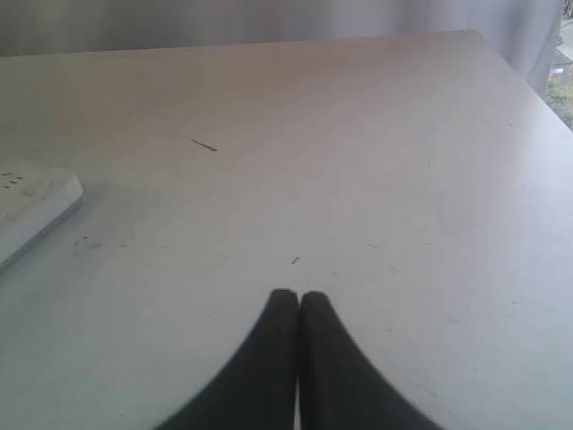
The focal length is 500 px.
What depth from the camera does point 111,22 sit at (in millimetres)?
699

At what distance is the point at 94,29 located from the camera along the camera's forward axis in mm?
705

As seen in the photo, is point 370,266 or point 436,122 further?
point 436,122

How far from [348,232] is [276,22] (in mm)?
438

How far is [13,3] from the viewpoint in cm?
68.6

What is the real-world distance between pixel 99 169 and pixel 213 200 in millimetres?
125

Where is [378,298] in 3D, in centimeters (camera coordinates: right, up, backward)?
(5.7, -5.2, -31.3)

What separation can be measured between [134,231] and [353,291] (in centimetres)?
17.5

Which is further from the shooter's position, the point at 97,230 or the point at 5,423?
the point at 97,230

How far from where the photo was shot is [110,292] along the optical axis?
0.339m

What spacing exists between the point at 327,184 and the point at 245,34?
0.384m

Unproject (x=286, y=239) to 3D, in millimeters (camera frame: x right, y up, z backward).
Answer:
(0, -18, -363)

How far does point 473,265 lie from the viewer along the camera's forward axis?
0.327m

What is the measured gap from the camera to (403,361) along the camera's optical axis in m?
0.278

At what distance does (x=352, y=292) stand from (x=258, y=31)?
0.498 meters

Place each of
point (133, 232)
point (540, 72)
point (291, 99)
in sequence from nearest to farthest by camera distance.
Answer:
point (133, 232)
point (291, 99)
point (540, 72)

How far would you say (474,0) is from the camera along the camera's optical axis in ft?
2.199

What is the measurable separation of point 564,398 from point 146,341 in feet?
0.743

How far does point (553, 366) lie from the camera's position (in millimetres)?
267

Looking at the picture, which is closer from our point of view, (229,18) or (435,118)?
(435,118)

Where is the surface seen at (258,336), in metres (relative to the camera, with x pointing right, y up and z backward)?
(-0.005, -0.022, -0.092)

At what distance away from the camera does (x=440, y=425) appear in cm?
24.9

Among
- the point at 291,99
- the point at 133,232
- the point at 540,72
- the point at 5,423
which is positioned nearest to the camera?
the point at 5,423
